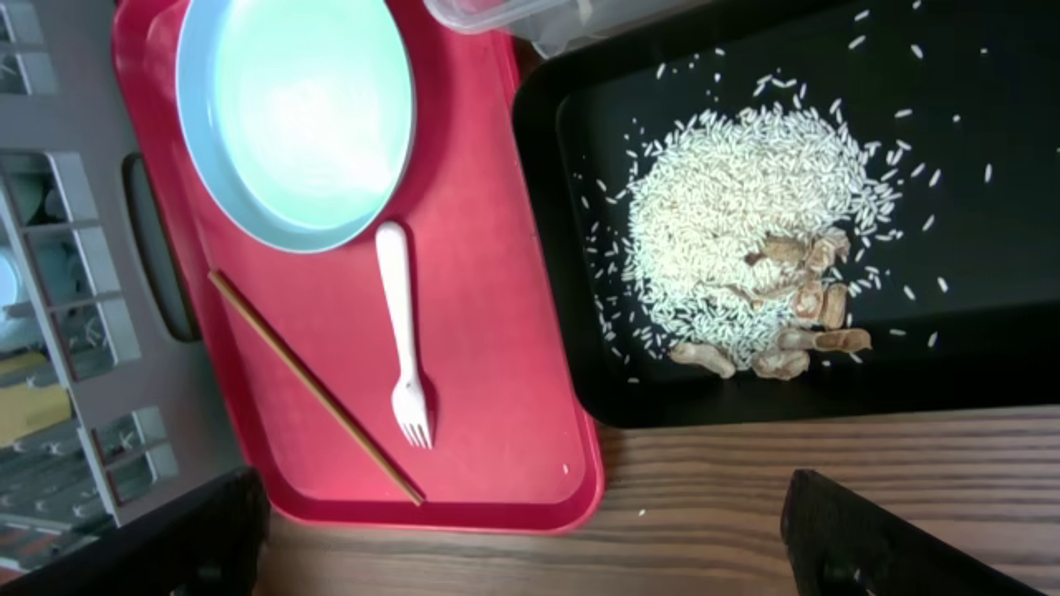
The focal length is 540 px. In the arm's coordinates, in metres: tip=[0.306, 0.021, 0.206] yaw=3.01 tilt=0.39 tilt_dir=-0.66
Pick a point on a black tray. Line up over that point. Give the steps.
Black tray: pixel (987, 247)
Where the gripper would land: (659, 275)
Gap right in the picture ≈ 0.141 m
Gap up in the picture ≈ 0.023 m
Picture right, in the arm's axes = (cos(yaw), sin(yaw)) = (cos(3.01), sin(3.01)) = (-0.991, 0.131)
Picture up, in the arm's axes = (-sin(yaw), cos(yaw)) = (-0.131, -0.991)
Move = gap right * picture right + gap up * picture up = 0.141 * (-0.991, 0.131) + 0.023 * (-0.131, -0.991) = (-0.143, -0.004) m
New position = tip + move = (0.306, 0.021) + (-0.143, -0.004) = (0.163, 0.017) m
Distance to move = sqrt((-0.143)^2 + (-0.004)^2) = 0.143 m
Lined up to begin with (within 0.02 m)? 0.143 >= 0.02, so no
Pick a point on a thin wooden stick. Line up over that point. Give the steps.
Thin wooden stick: pixel (229, 292)
Where the gripper would land: (659, 275)
Gap right in the picture ≈ -0.319 m
Gap up in the picture ≈ -0.037 m
Picture right, in the arm's axes = (cos(yaw), sin(yaw)) = (cos(3.01), sin(3.01)) = (-0.991, 0.131)
Picture up, in the arm's axes = (-sin(yaw), cos(yaw)) = (-0.131, -0.991)
Move = gap right * picture right + gap up * picture up = -0.319 * (-0.991, 0.131) + (-0.037) * (-0.131, -0.991) = (0.321, -0.005) m
New position = tip + move = (0.306, 0.021) + (0.321, -0.005) = (0.627, 0.016) m
Distance to move = sqrt(0.321^2 + (-0.005)^2) = 0.321 m
Lined up to begin with (within 0.02 m)? 0.321 >= 0.02, so no
